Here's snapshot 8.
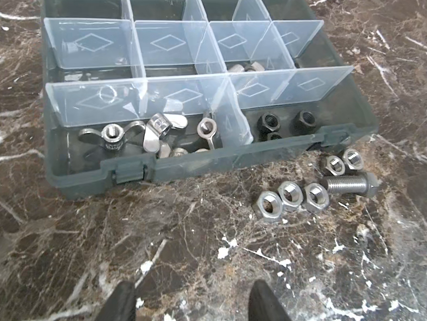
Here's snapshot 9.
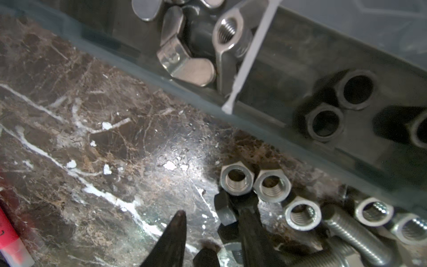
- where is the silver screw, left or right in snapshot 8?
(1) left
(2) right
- 2
